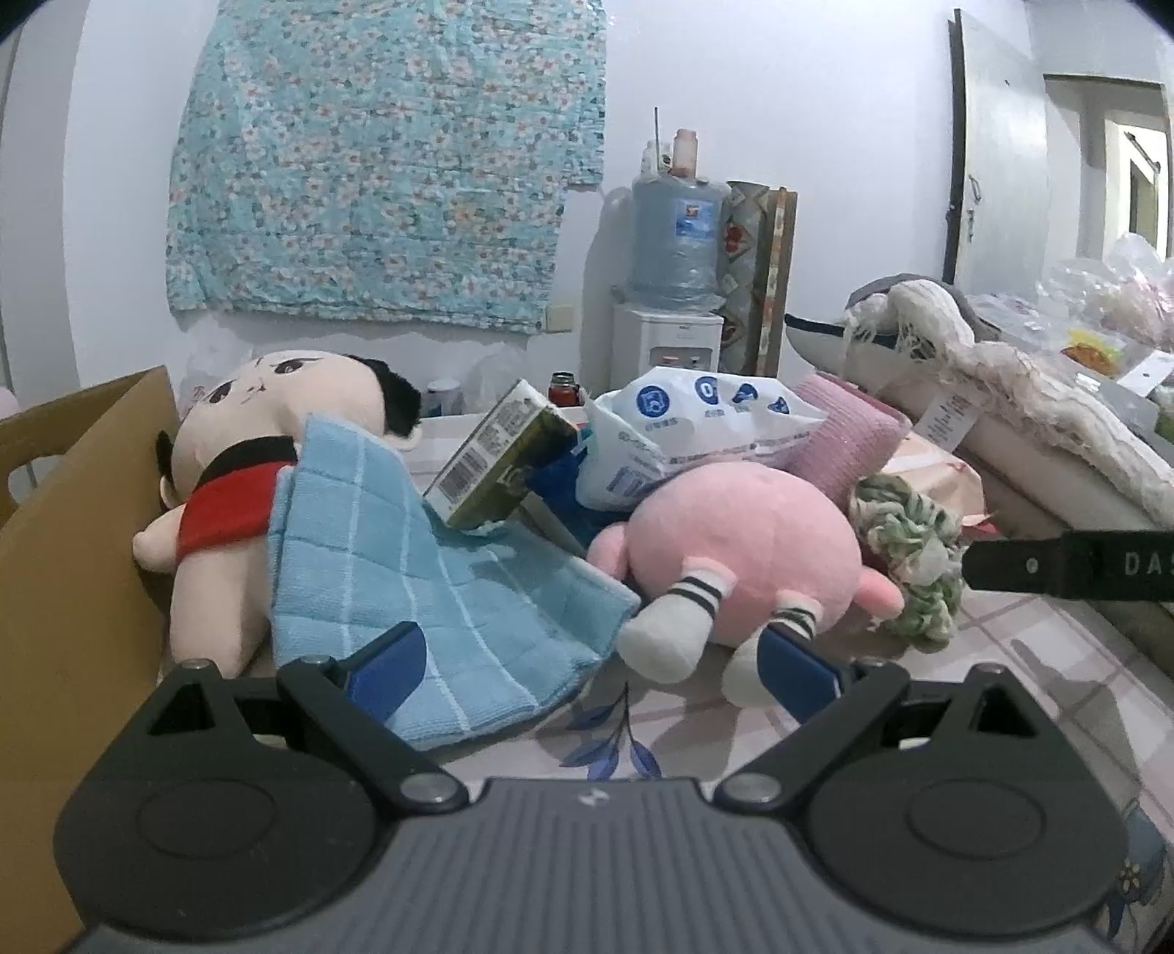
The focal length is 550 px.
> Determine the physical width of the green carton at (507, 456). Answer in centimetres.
3.6 cm
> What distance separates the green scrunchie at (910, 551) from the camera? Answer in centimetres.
21.5 cm
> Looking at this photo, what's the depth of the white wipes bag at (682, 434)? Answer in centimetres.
22.2 cm
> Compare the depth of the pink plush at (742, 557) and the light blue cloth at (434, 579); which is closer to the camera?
The pink plush
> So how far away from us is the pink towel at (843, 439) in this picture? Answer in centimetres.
26.1 cm
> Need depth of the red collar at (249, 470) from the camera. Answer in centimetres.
20.5 cm
